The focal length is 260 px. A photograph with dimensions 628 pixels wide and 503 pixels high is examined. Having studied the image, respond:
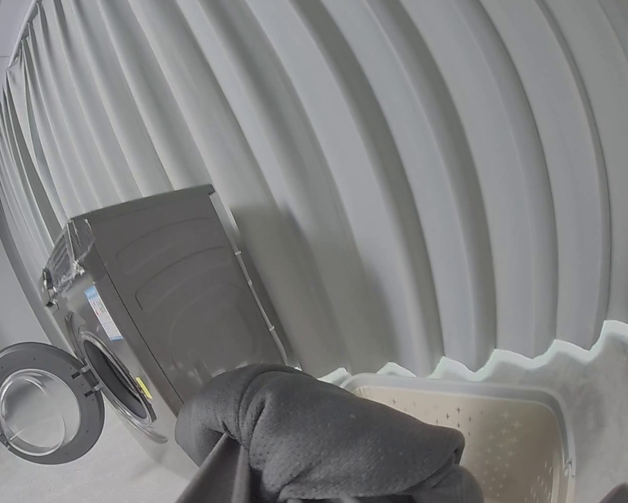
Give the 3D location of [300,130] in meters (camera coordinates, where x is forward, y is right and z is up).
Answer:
(0.776, -0.031, 0.375)

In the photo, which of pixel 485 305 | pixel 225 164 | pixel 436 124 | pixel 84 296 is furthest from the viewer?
pixel 225 164

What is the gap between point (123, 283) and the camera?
400 millimetres

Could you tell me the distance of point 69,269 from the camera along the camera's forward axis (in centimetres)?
35.0

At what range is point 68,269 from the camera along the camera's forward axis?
0.356m

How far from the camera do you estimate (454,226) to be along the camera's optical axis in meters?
0.684

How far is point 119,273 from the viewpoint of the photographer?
39.9cm

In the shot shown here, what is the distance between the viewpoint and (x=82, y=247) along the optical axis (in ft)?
1.134

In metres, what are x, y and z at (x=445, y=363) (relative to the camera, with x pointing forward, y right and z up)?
(0.852, 0.488, -0.383)

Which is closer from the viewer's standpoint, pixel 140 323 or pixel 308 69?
pixel 140 323

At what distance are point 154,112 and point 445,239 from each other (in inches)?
43.84

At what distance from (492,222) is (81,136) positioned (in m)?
1.860

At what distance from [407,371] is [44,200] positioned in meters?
2.411

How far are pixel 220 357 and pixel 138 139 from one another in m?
1.009

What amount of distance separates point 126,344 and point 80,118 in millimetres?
1450

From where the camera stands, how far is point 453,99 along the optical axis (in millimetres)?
613

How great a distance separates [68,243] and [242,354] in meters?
0.493

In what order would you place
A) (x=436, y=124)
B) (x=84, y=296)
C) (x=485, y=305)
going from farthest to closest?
(x=485, y=305), (x=436, y=124), (x=84, y=296)

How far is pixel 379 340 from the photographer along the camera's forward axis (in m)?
0.926

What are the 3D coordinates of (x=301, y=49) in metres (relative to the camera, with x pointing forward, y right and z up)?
(0.650, -0.012, 0.578)

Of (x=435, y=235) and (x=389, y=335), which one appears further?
(x=389, y=335)

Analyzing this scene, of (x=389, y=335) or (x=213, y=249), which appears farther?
(x=389, y=335)

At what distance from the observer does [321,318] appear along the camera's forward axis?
3.154ft
